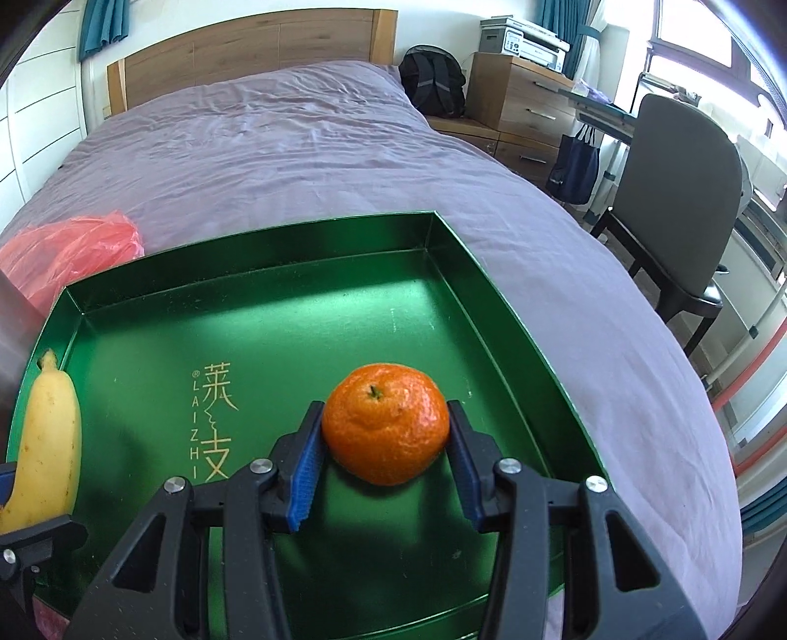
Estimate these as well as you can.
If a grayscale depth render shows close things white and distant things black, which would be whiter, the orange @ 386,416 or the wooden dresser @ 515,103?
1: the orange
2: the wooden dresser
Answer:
1
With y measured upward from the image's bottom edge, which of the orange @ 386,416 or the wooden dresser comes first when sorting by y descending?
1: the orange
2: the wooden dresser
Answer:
2
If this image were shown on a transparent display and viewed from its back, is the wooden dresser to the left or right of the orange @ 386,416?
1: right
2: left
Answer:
2
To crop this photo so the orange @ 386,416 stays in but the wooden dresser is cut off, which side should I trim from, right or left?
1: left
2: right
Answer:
2
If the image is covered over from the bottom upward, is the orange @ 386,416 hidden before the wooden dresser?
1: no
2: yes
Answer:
2
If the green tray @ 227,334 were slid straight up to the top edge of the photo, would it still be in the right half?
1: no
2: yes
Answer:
1
